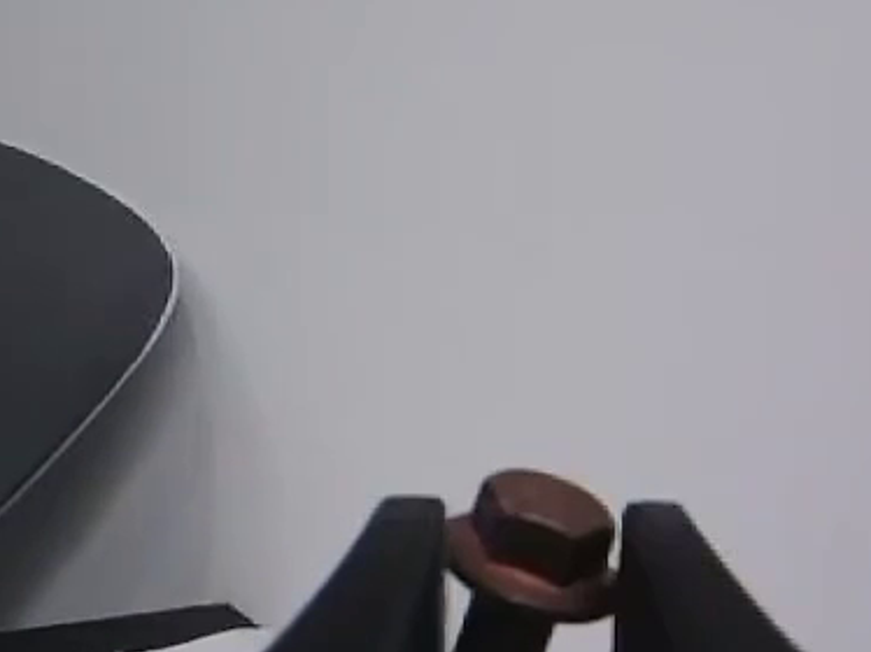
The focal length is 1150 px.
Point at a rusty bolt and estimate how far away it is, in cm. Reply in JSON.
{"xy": [532, 541], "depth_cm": 11.5}
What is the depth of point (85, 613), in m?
1.027
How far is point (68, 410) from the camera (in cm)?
92.0
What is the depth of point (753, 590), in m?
0.773
